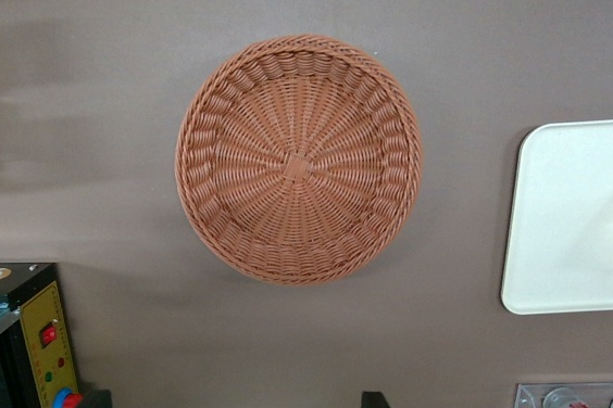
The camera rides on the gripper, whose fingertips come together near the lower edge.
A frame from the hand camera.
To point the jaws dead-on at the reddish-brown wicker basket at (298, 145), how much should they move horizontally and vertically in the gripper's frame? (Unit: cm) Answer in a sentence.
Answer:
In the end effector's frame, pointing the fingers straight at the reddish-brown wicker basket at (298, 145) calls for a shift of 4.8 cm to the right and 13.6 cm up.
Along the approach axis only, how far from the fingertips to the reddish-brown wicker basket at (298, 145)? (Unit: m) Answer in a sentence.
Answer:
For the fingertips to be even with the reddish-brown wicker basket at (298, 145), the arm must advance 0.396 m.
